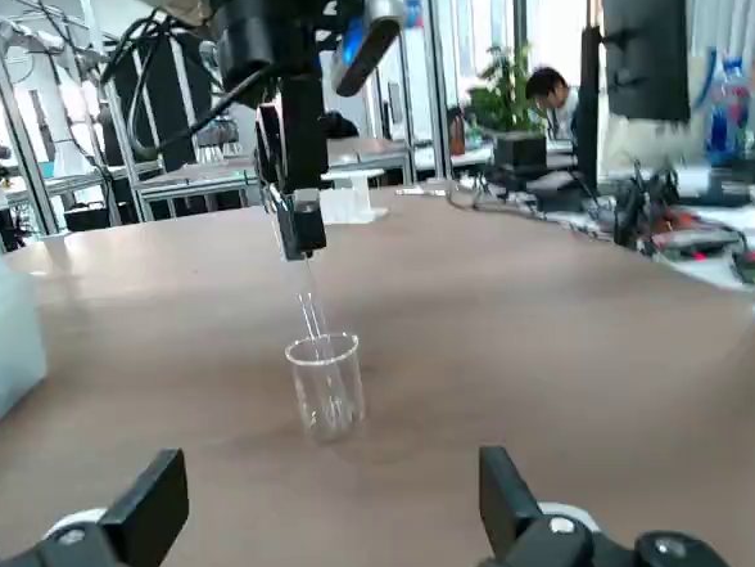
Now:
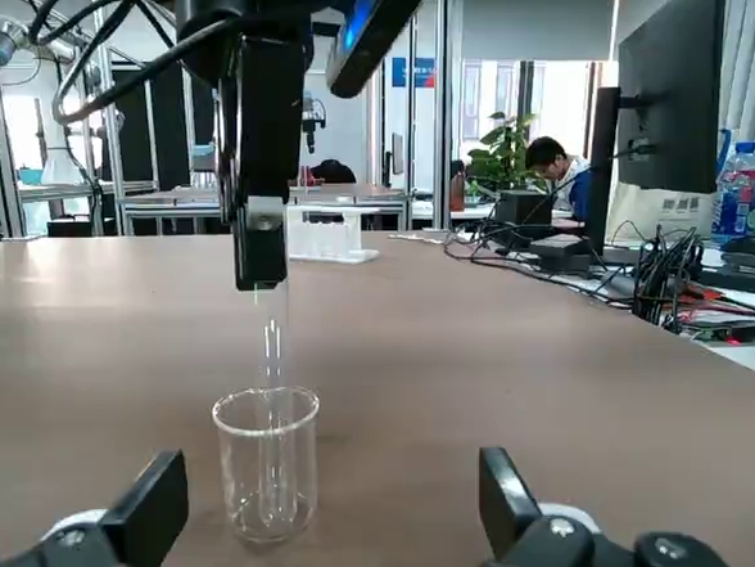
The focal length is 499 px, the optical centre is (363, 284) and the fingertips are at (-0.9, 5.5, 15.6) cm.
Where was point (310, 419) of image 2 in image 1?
[353, 352]
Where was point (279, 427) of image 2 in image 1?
[332, 358]
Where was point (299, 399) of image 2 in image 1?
[341, 340]
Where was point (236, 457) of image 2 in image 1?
[306, 382]
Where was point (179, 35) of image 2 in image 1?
[225, 80]
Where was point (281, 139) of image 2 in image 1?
[314, 146]
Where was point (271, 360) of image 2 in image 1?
[310, 318]
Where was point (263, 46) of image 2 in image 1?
[292, 84]
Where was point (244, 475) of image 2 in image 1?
[311, 398]
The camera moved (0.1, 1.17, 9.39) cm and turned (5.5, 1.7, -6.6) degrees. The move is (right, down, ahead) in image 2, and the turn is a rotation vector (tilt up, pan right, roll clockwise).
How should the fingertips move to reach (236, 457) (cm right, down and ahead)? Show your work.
In image 1: (306, 382)
Lens distortion: small
Corrected for the turn = (306, 382) rotated by (-5.5, -1.7, 6.6) degrees = (275, 425)
Shift in x = 275 - 236 = 39 px
Pixels from centre = 275 - 363 = -88 px
Depth = (focal length × move right - pixels from centre × move ahead) / shift = (499 × 0.1 - (-88) × 9.39) / 39 = (49.9 - (-826.32)) / 39 = 876.22 / 39 = 22.5 cm
Right of the camera = (x - centre x) × depth / focal length = (236 - 363) × 22.5 / 499 = -5.7 cm
Down from the camera = (y - centre y) × depth / focal length = (457 - 284) × 22.5 / 499 = 7.8 cm
From the fingertips = (right, down, depth) - fingertips = (-5.7, 7.8, 22.5) - (-0.9, 5.5, 15.6) = (-4.8, 2.3, 6.9) cm
Between the fingers? no
